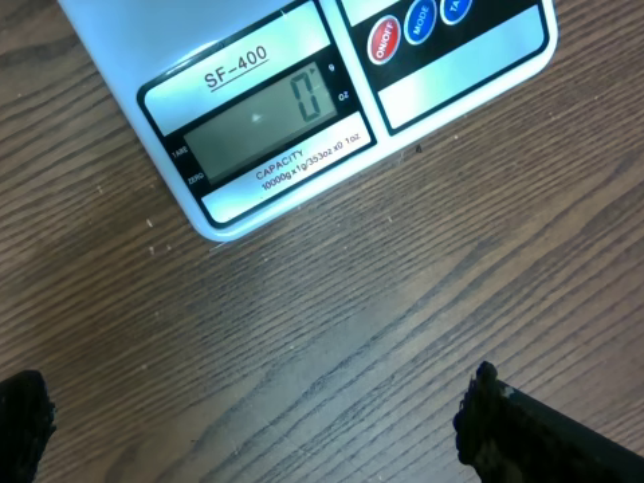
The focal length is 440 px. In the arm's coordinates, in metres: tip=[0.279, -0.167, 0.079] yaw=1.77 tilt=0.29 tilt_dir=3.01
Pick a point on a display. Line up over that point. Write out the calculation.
Display: pixel (291, 106)
Spot straight below the gripper: (241, 284)
Error right in the picture ~ 0.016 m
Error up in the picture ~ 0.069 m
Picture right, in the arm's axes = (cos(yaw), sin(yaw)) = (cos(1.77), sin(1.77)) = (-0.198, 0.980)
Picture up, in the arm's axes = (-sin(yaw), cos(yaw)) = (-0.980, -0.198)
Move = error right * picture right + error up * picture up = 0.016 * (-0.198, 0.980) + 0.069 * (-0.980, -0.198) = (-0.071, 0.002) m
New position = tip + move = (0.279, -0.167) + (-0.071, 0.002) = (0.208, -0.165) m
Length of the move = sqrt((-0.071)**2 + 0.002**2) = 0.071 m
Lined up to begin with (within 0.02 m)? 0.071 >= 0.02, so no
